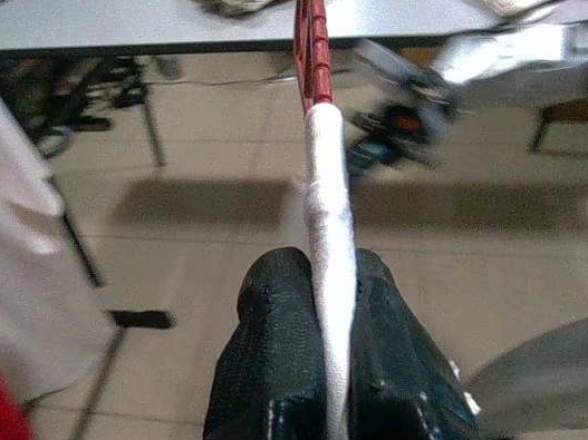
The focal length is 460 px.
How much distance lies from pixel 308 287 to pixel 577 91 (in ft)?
1.302

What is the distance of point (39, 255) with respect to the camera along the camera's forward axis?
0.803m

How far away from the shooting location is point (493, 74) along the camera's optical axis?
1.198ft

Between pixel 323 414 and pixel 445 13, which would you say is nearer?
pixel 323 414

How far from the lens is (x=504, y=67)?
36.4 cm

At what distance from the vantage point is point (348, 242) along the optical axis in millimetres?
77

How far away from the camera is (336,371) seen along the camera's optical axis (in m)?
0.063

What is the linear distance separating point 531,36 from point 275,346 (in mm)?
392

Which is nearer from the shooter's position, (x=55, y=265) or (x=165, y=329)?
(x=55, y=265)

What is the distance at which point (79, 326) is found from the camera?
3.147 feet

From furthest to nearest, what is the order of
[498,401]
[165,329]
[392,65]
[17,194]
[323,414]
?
[165,329] > [17,194] > [498,401] > [392,65] > [323,414]

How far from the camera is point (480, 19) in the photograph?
72.8 cm

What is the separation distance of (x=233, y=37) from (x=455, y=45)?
466 millimetres

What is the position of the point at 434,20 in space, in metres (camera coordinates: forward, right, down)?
(0.739, 0.224, -0.319)

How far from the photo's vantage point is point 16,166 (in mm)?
688

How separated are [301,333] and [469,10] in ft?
2.721

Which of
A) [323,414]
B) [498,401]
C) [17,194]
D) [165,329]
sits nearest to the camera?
[323,414]

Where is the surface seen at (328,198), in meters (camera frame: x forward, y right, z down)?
(0.081, 0.006, -0.004)

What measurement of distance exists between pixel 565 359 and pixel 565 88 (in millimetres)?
262

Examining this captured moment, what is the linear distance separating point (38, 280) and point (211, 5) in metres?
0.610

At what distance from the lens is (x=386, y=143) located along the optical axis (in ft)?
1.256

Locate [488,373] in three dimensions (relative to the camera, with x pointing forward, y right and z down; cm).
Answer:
(57.2, 24.4, 19.4)

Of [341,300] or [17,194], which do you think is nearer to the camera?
[341,300]
